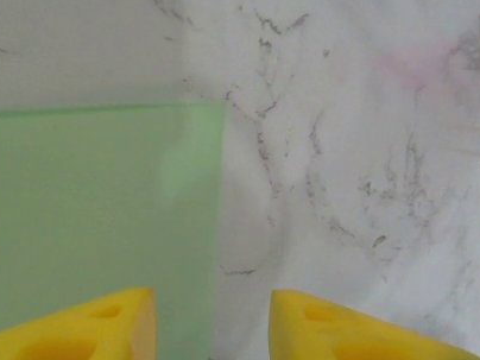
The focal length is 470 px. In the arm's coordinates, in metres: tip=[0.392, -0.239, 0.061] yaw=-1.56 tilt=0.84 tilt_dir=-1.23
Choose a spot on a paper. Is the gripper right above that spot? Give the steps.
Paper: at (32, 228)
Going straight down, the gripper lands at: (87, 242)
Offset right in the picture ≈ -0.015 m
Offset up in the picture ≈ 0.009 m
Picture right, in the arm's axes = (cos(yaw), sin(yaw)) = (cos(-1.56), sin(-1.56)) = (0.011, -1.000)
Picture up, in the arm's axes = (-sin(yaw), cos(yaw)) = (1.000, 0.011)
Move = offset right × picture right + offset up × picture up = -0.015 × (0.011, -1.000) + 0.009 × (1.000, 0.011) = (0.009, 0.015) m
Target = tip + move = (0.392, -0.239) + (0.009, 0.015) = (0.401, -0.224) m
Length of the move = √(0.009² + 0.015²) = 0.017 m
Lined up (within 0.02 m)? 0.017 < 0.02, so yes
